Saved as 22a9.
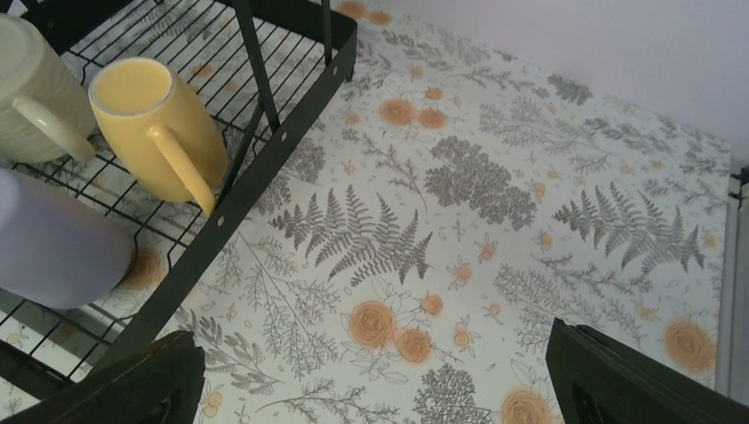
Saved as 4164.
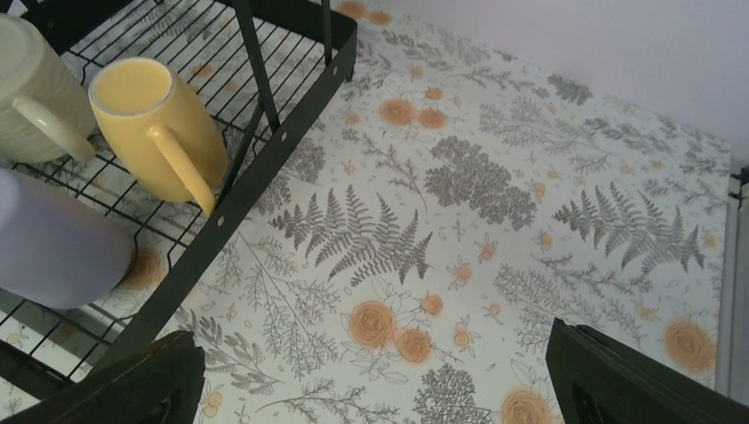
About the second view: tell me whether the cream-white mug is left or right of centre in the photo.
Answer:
left
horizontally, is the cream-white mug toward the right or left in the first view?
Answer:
left
